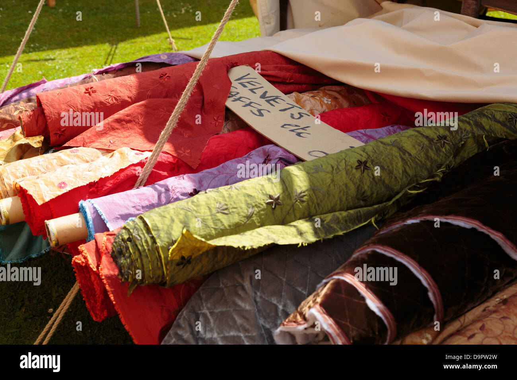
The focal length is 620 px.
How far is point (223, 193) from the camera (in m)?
1.191
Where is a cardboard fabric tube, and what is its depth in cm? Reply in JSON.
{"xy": [66, 229], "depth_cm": 122.3}
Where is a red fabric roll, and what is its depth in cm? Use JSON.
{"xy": [158, 103], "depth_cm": 163.2}
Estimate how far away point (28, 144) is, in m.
1.542
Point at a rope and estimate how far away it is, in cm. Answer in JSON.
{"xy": [58, 315], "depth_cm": 138.0}
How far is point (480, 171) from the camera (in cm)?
136.8
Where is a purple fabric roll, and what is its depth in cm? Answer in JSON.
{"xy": [180, 188], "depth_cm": 132.7}
